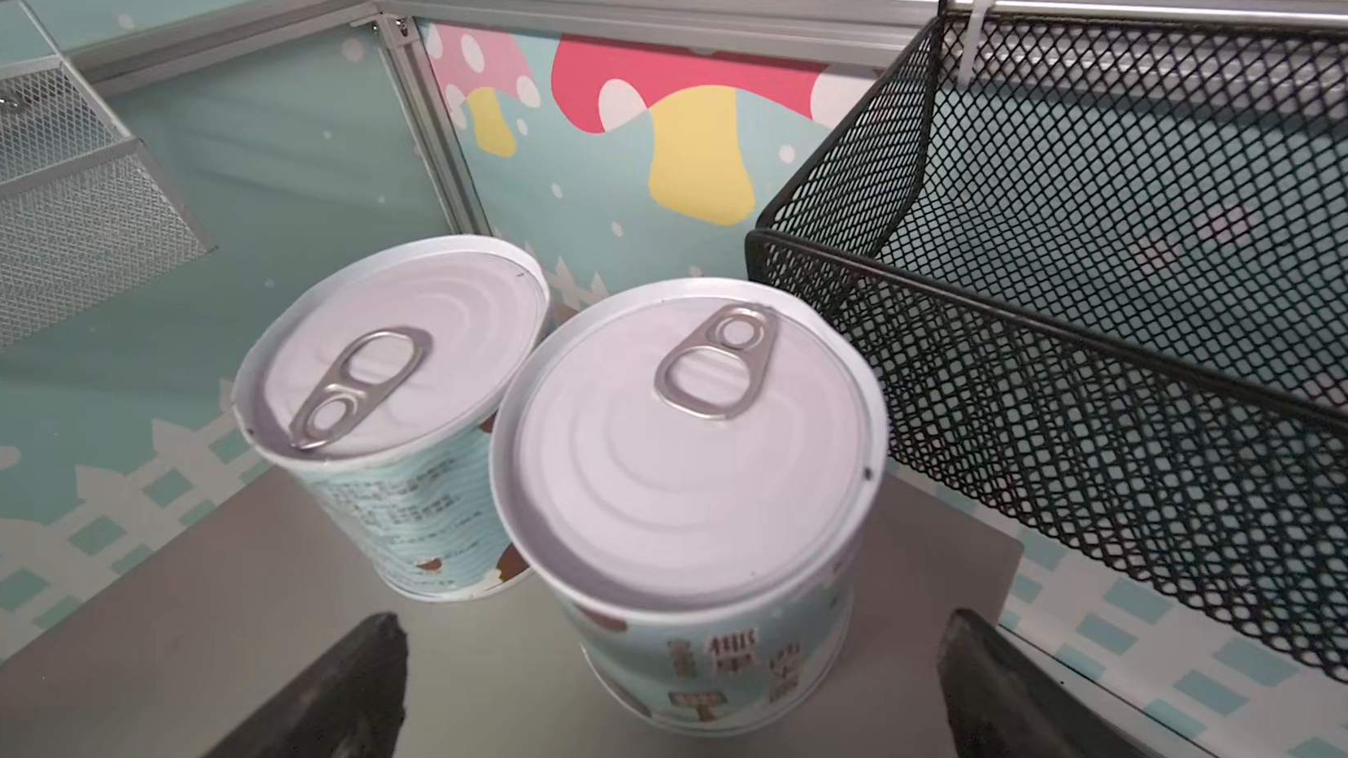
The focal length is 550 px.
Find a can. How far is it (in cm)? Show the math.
Location: (687, 450)
Edges: (491, 455), (858, 540)
Size in pixels = sqrt((858 - 491)^2 + (540 - 455)^2) = 377 px
Actual size: about 6.7 cm
Distance from the camera = focal length * actual size / size in pixels = 550 * 6.7 / 377 = 9.8 cm
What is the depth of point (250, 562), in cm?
16.6
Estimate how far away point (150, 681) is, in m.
0.145
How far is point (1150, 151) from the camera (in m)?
0.230
